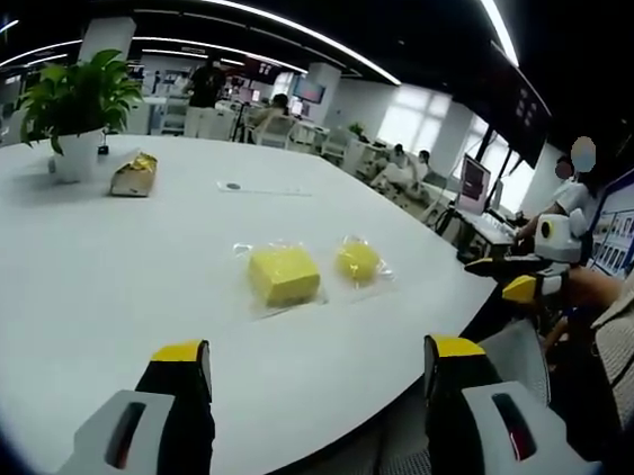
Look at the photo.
Treating the image as a 2D array with row 0 at the bottom, is the yellow packet at (135, 175) in a lower-numbered row than the squarer block at (283, 274)?
[A] yes
[B] no
-> B
From the camera's view, the rounder block at (358, 260) is not on which side of the yellow packet at (135, 175): right or left?
[A] left
[B] right
-> A
Which side edge of the image, left or right, would the yellow packet at (135, 175) reach first if pushed sideways along the shortest route out?
[A] left
[B] right
-> A
